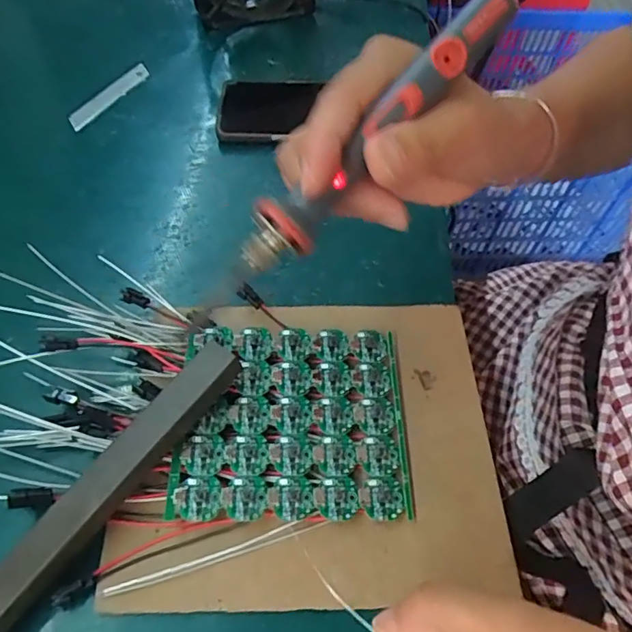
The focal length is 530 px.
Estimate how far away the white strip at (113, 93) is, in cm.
47.9
